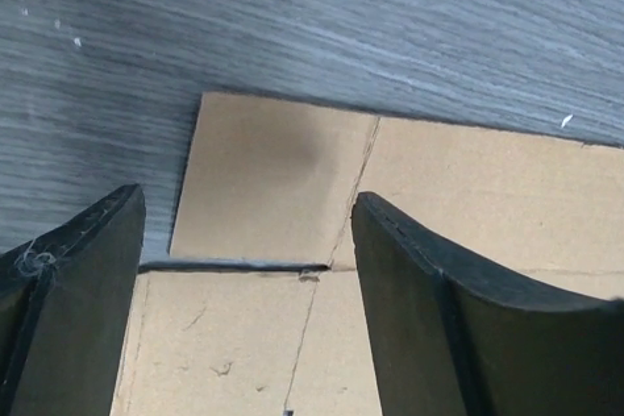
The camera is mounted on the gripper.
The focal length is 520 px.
Estimate the left/right move needed to align the gripper with the cardboard seen at (231, 350). Use a full sentence.
The lateral offset of the cardboard seen at (231, 350) from the gripper fingertips is 0.2 inches left.

